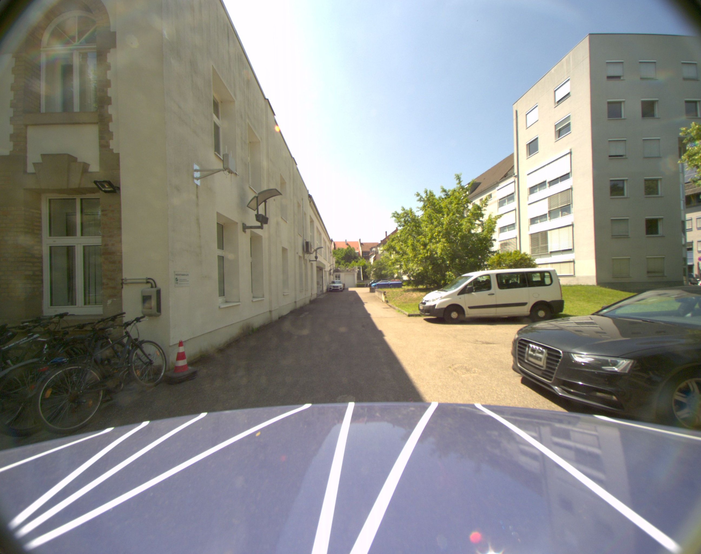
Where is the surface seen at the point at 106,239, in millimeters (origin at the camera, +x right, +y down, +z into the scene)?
(-4217, -687, 4235)

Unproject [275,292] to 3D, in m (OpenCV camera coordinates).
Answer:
(-3.14, 0.50, 10.15)

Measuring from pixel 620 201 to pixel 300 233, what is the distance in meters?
24.6

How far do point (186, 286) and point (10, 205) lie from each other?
3055 millimetres

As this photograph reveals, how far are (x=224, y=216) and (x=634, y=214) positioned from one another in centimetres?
2847

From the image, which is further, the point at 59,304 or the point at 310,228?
the point at 310,228

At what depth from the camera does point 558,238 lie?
72.4 feet

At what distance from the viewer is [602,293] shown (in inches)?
616

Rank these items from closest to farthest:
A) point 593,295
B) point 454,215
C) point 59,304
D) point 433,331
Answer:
point 59,304 < point 433,331 < point 593,295 < point 454,215

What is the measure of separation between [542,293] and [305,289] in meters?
13.2

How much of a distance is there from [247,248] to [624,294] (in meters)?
22.6

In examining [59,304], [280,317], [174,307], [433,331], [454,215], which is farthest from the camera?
[454,215]

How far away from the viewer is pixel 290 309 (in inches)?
506

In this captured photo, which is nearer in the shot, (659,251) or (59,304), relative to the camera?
(59,304)

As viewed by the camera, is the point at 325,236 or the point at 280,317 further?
the point at 325,236

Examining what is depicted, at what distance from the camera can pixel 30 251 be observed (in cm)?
441

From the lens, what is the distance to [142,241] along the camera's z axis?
416 cm

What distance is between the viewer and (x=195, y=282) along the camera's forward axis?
503 centimetres

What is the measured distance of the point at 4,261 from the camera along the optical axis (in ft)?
13.9

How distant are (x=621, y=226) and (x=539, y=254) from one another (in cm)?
578

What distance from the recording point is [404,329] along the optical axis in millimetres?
8571

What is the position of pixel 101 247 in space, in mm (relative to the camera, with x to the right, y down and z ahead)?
(-4315, -558, 4238)

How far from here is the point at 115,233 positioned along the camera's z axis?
4.15 meters
